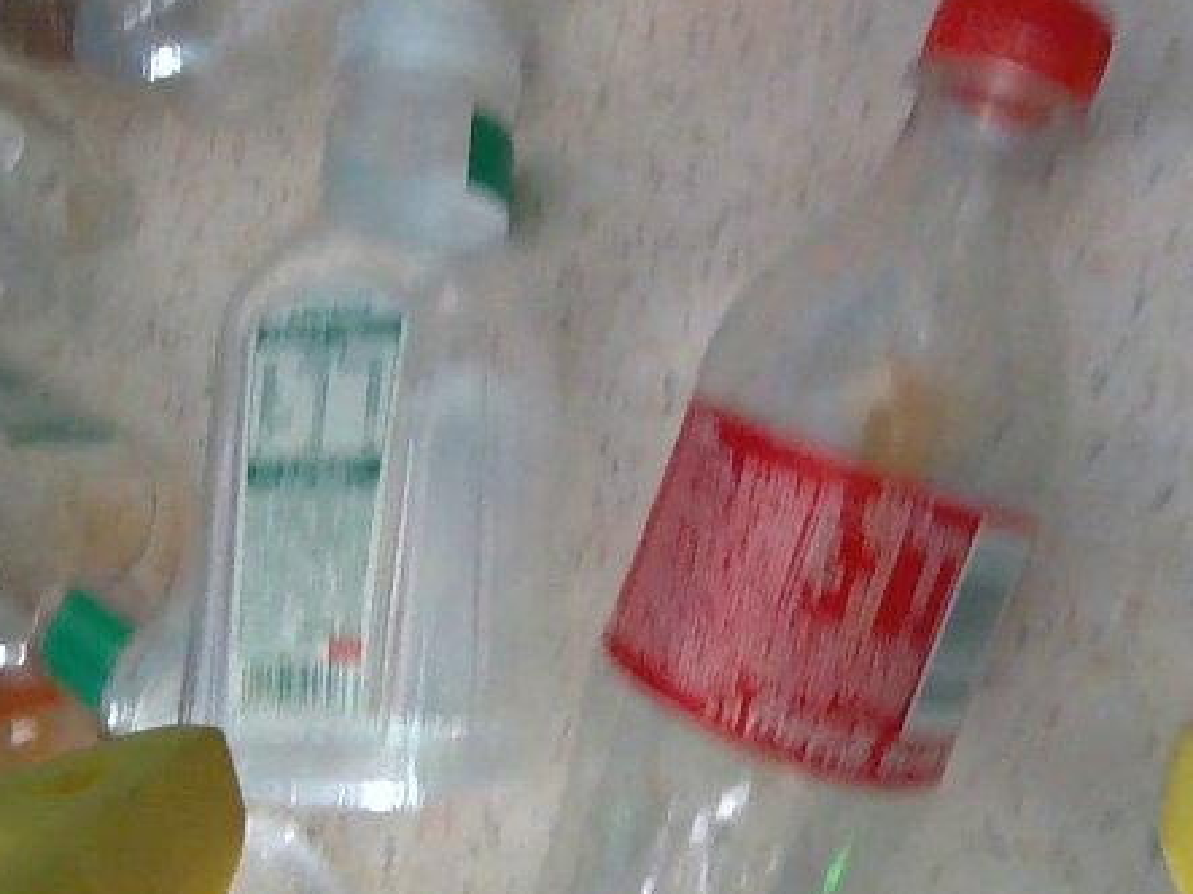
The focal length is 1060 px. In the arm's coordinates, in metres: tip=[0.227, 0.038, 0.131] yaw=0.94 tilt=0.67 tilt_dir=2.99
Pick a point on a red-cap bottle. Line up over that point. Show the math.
Red-cap bottle: pixel (828, 588)
Going straight down, the gripper lands at: (845, 675)
Offset right in the image ~ -0.002 m
Offset up in the image ~ 0.012 m
Image right, in the arm's axes = (cos(yaw), sin(yaw)) = (cos(0.94), sin(0.94)) = (0.590, 0.808)
Image up, in the arm's axes = (-sin(yaw), cos(yaw)) = (-0.808, 0.590)
Move = offset right * image right + offset up * image up = -0.002 * (0.590, 0.808) + 0.012 * (-0.808, 0.590) = (-0.011, 0.005) m
Goal = tip + move = (0.227, 0.038) + (-0.011, 0.005) = (0.216, 0.043) m
Distance to move = sqrt((-0.011)**2 + 0.005**2) = 0.012 m
Lined up before moving (within 0.02 m)? 0.012 < 0.02, so yes
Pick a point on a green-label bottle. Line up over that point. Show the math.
Green-label bottle: pixel (343, 539)
Going straight down, the gripper lands at: (845, 675)
Offset right in the image ~ -0.084 m
Offset up in the image ~ 0.019 m
Image right, in the arm's axes = (cos(yaw), sin(yaw)) = (cos(0.94), sin(0.94)) = (0.590, 0.808)
Image up, in the arm's axes = (-sin(yaw), cos(yaw)) = (-0.808, 0.590)
Move = offset right * image right + offset up * image up = -0.084 * (0.590, 0.808) + 0.019 * (-0.808, 0.590) = (-0.065, -0.057) m
Goal = tip + move = (0.227, 0.038) + (-0.065, -0.057) = (0.162, -0.019) m
Distance to move = sqrt((-0.065)**2 + (-0.057)**2) = 0.086 m
Lined up before moving (within 0.02 m)? 0.086 >= 0.02, so no
